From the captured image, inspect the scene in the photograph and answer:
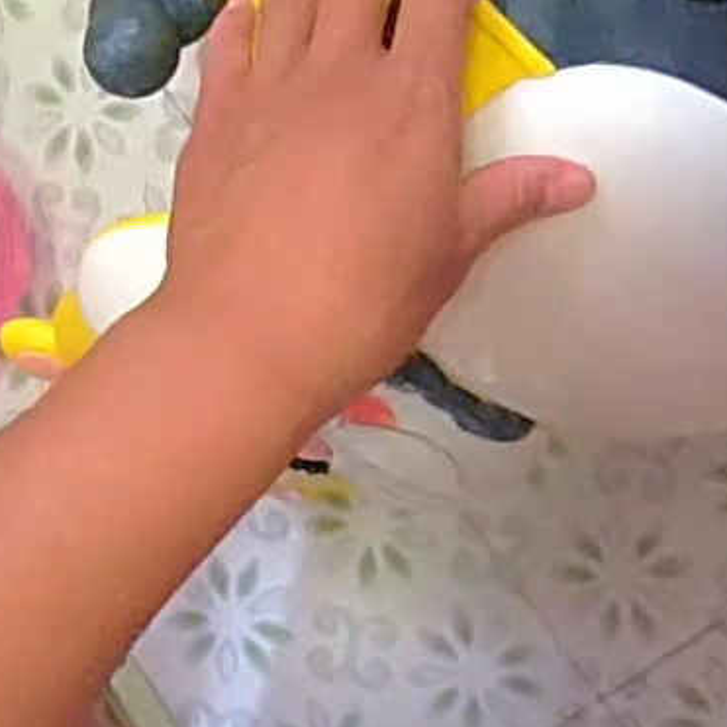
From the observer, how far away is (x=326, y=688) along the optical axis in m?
0.70

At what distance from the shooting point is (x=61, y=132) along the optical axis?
0.69 m

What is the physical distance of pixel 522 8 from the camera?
37.3 cm

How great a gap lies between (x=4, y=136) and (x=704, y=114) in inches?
18.59

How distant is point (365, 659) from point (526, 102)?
0.45 meters

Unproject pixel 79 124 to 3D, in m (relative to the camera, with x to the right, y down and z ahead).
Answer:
(-0.173, -0.146, 0.690)

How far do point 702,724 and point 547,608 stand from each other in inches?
4.00

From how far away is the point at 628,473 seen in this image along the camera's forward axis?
2.234 ft

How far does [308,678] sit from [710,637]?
8.86 inches

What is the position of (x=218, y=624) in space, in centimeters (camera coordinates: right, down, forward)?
(-8.7, 15.3, 70.0)

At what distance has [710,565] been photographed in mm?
685

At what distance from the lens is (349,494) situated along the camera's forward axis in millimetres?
689

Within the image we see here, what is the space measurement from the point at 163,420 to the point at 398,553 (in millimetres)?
455

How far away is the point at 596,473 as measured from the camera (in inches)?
26.82

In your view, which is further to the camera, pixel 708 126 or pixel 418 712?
pixel 418 712

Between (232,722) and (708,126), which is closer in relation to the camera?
(708,126)

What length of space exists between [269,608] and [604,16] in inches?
17.15

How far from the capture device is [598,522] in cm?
68.3

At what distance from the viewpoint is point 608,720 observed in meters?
0.69

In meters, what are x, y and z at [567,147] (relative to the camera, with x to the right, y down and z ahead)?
(0.057, -0.061, 0.334)
